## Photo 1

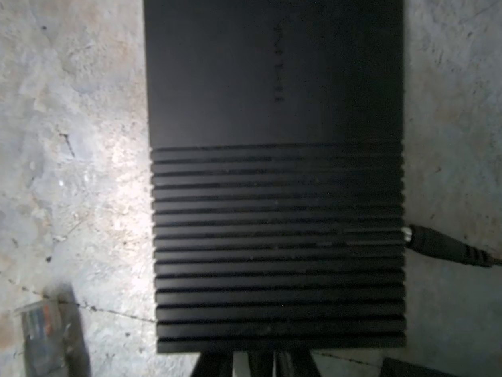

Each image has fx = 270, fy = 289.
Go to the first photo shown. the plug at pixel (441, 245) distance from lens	0.092 m
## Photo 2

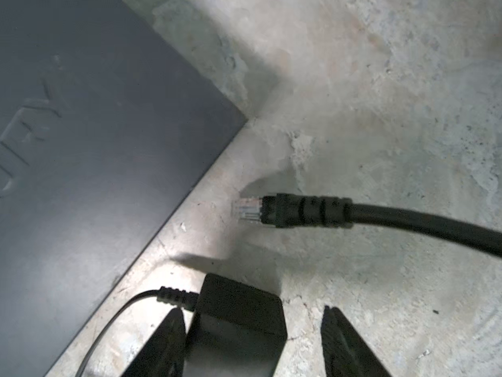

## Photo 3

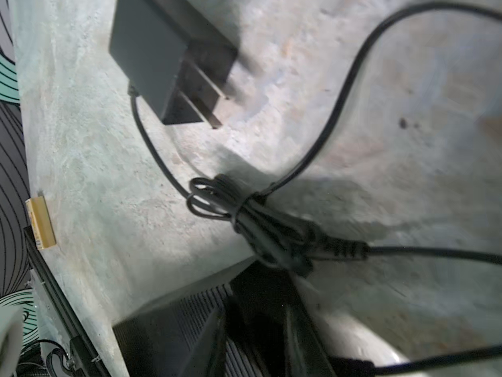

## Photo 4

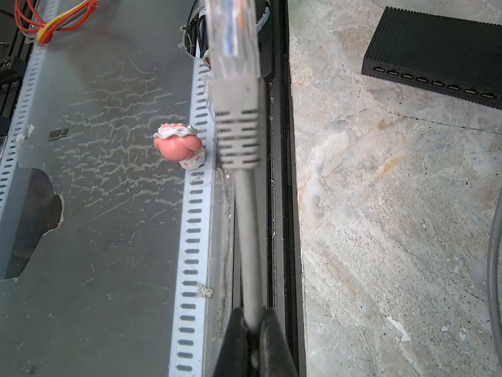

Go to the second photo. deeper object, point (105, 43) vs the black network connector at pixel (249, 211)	the black network connector at pixel (249, 211)
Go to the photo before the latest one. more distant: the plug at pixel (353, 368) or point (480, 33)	the plug at pixel (353, 368)
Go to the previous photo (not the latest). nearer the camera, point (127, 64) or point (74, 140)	point (127, 64)
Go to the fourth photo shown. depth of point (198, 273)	0.315 m
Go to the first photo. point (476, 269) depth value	0.099 m
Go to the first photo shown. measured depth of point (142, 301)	0.101 m
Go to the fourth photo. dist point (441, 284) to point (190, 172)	0.283 m
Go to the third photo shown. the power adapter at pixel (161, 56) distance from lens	0.099 m
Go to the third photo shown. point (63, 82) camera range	0.228 m
